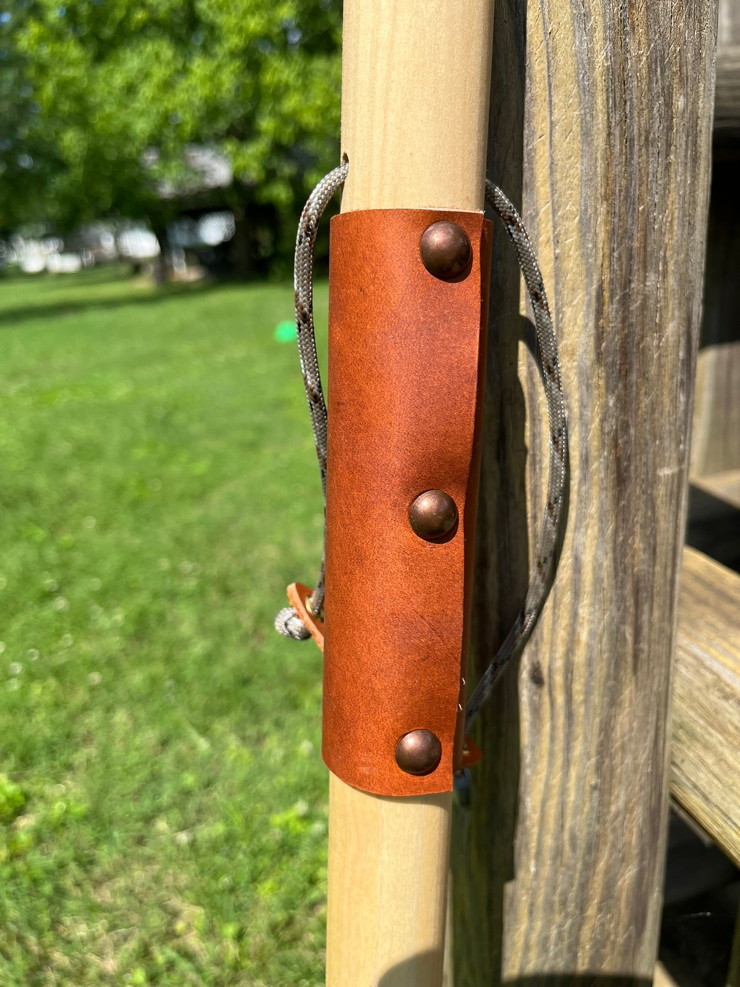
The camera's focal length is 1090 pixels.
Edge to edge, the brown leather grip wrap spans 3 cm.
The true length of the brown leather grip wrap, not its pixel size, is 13 cm.
